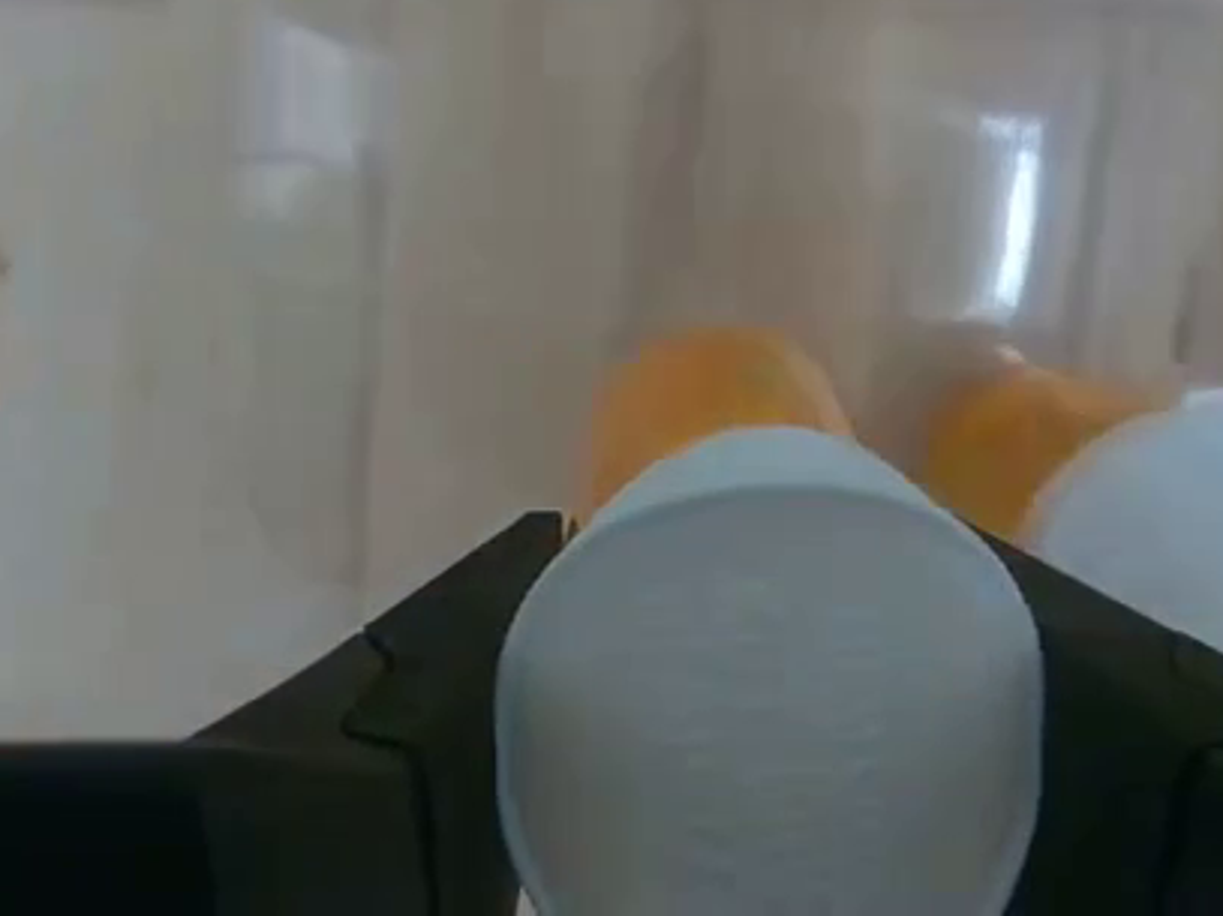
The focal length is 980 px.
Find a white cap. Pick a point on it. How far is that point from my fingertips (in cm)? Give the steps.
Where the fingertips would meet: pixel (738, 546), depth ≈ 10.9 cm
White cap: pixel (767, 662), depth ≈ 7.1 cm
Forward = object depth - fingertip depth = 7.1 - 10.9 = -3.8 cm
Right of the fingertips ≈ -0.2 cm
Down from the fingertips ≈ 0.2 cm
Distance = √(forward² + right² + down²) = √((-3.8)² + (-0.2)² + 0.2²) = 3.8 cm
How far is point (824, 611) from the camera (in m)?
0.071
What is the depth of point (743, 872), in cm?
7.2
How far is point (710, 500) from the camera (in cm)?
7.1
